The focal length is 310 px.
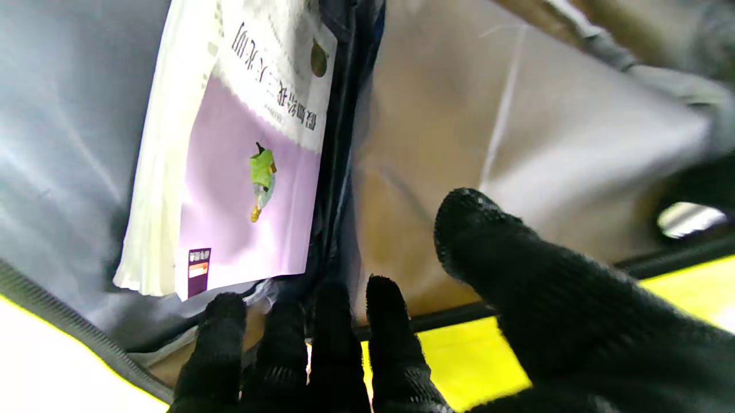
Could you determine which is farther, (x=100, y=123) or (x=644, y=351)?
(x=100, y=123)

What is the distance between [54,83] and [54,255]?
68 millimetres

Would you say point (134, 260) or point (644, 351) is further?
point (134, 260)

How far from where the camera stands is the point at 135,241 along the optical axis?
0.140 metres

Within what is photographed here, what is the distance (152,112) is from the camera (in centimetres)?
14.3

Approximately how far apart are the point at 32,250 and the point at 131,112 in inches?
2.67

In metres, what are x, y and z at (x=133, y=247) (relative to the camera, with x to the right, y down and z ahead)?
(-0.099, 0.019, 0.140)

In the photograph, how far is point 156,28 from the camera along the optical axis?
0.145 metres

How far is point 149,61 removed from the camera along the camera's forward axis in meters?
0.144

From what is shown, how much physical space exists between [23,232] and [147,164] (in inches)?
1.94

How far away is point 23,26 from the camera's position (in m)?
0.105

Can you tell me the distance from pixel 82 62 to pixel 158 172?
5.0 centimetres

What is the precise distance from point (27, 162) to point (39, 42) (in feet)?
0.142

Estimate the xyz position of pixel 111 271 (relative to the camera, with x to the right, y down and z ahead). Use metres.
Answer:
(-0.114, 0.031, 0.147)

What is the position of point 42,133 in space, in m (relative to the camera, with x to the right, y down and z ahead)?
(-0.116, -0.027, 0.115)

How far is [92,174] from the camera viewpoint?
0.131 meters

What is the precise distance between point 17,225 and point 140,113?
6.4 cm

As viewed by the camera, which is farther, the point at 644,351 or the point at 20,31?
the point at 20,31

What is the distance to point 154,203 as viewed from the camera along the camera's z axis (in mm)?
139

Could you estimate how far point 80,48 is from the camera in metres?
0.121

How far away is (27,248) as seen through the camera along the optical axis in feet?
0.387
